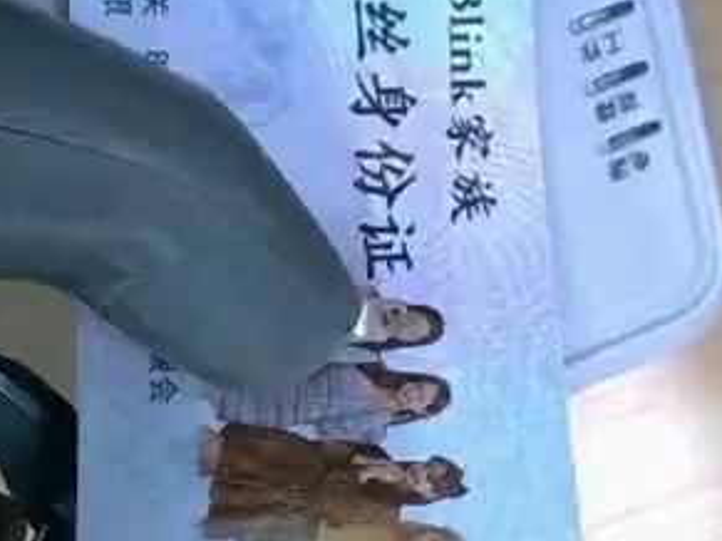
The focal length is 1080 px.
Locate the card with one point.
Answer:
[328, 212]

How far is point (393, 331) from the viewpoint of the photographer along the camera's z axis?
0.406 feet

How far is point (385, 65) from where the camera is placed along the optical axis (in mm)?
131

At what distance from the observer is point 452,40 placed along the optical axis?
0.13 m

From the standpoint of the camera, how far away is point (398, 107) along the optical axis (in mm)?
130

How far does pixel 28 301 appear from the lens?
0.544ft

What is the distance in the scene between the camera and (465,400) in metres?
0.12

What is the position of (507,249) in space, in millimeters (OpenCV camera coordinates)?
(17, -2, 129)

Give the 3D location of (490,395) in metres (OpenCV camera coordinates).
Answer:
(0.015, 0.015, 0.124)

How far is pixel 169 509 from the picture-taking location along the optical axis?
0.12 meters

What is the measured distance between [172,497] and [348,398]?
0.074ft

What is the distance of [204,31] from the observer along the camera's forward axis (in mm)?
128
